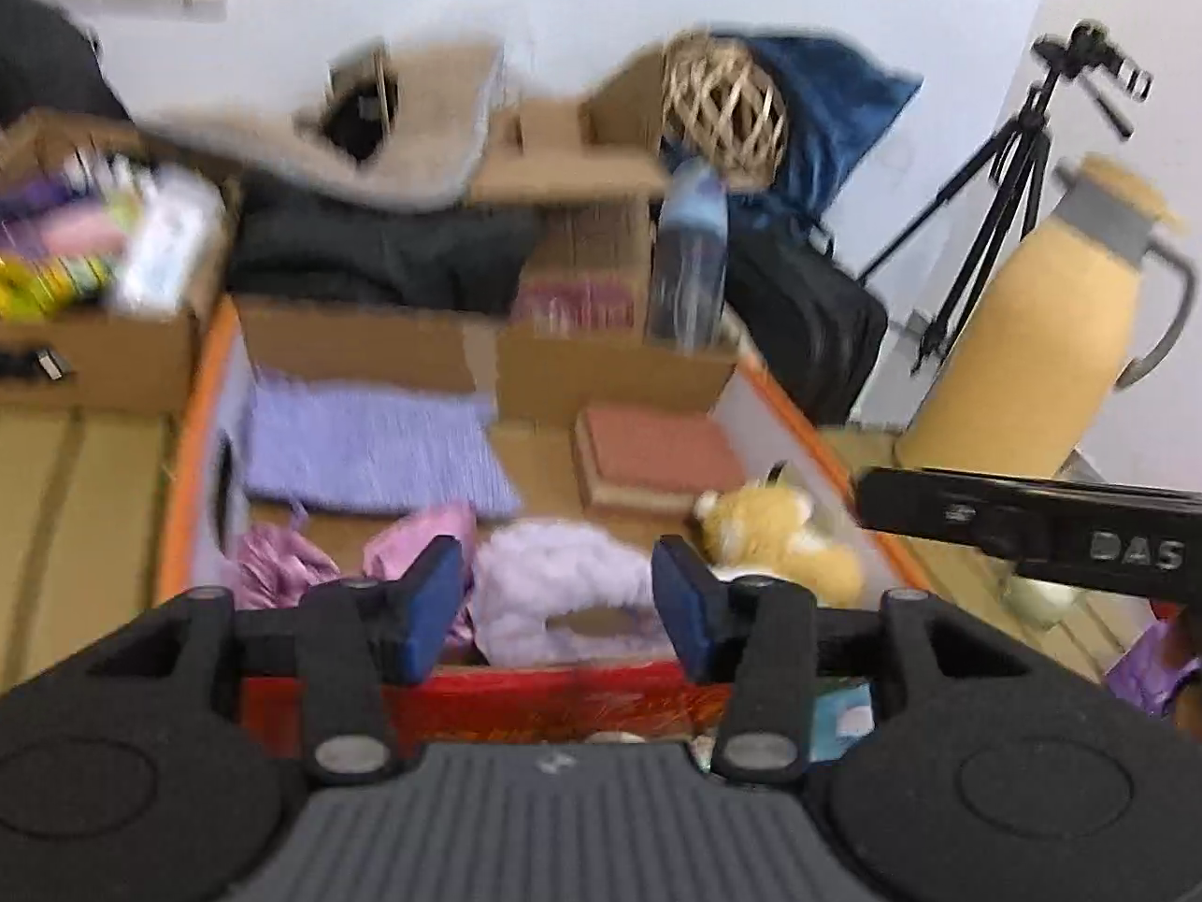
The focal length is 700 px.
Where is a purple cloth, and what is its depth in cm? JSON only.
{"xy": [367, 450], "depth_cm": 33.6}
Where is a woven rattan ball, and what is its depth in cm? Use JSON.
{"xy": [726, 107], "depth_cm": 82.4}
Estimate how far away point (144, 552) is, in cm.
27.5
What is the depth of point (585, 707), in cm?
22.6
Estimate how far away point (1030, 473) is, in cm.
45.0
